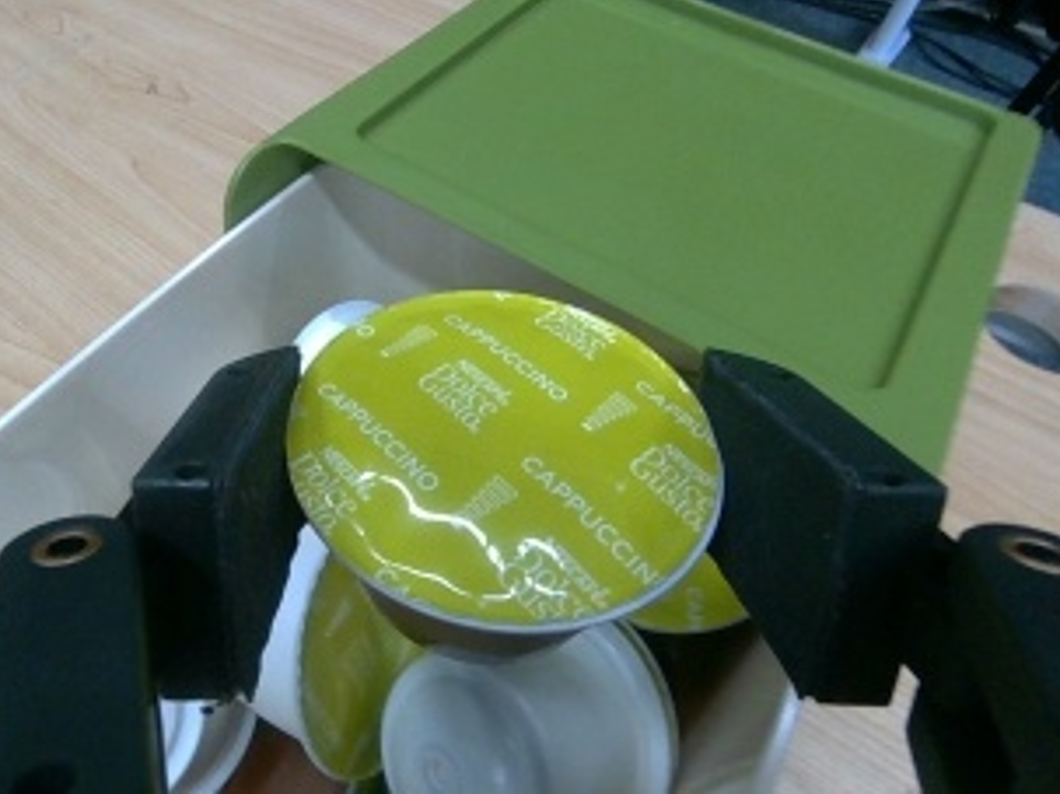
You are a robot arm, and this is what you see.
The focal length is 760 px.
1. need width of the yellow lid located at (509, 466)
~0.046 m
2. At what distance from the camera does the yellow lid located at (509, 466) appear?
~0.079 m
